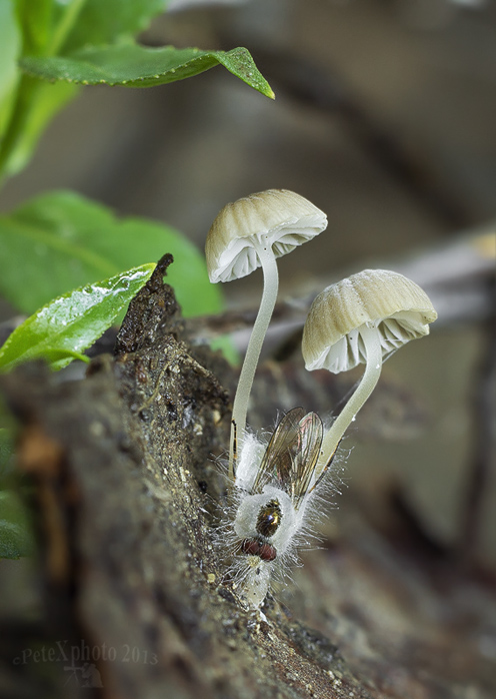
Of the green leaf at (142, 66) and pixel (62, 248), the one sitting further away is pixel (62, 248).
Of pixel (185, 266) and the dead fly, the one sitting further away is pixel (185, 266).
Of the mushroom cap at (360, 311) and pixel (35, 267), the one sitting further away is pixel (35, 267).
